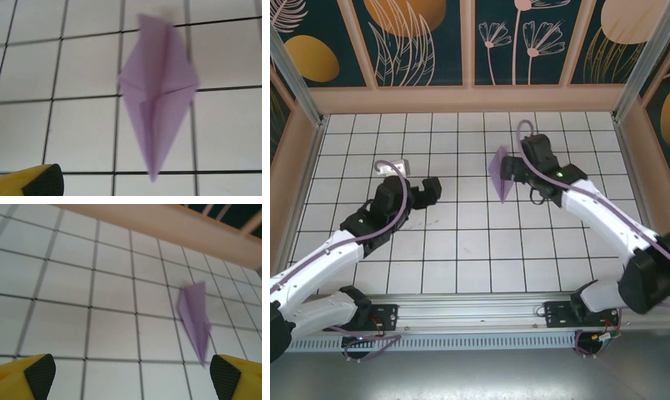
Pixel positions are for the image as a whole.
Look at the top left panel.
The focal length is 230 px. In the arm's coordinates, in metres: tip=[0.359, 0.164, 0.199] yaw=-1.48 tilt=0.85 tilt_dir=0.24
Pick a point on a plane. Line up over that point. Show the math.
Plane: at (155, 105)
Where the gripper would land: (195, 178)
Offset right in the image ≈ -0.043 m
Offset up in the image ≈ 0.086 m
Image right, in the arm's axes = (cos(yaw), sin(yaw)) = (cos(-1.48), sin(-1.48)) = (0.091, -0.996)
Image up, in the arm's axes = (-sin(yaw), cos(yaw)) = (0.996, 0.091)
Move = offset right × image right + offset up × image up = -0.043 × (0.091, -0.996) + 0.086 × (0.996, 0.091) = (0.082, 0.051) m
Goal = tip + move = (0.359, 0.164) + (0.082, 0.051) = (0.441, 0.215) m
Distance to move = √(0.082² + 0.051²) = 0.097 m
Lined up before the move (within 0.02 m)? 0.097 ≥ 0.02, so no
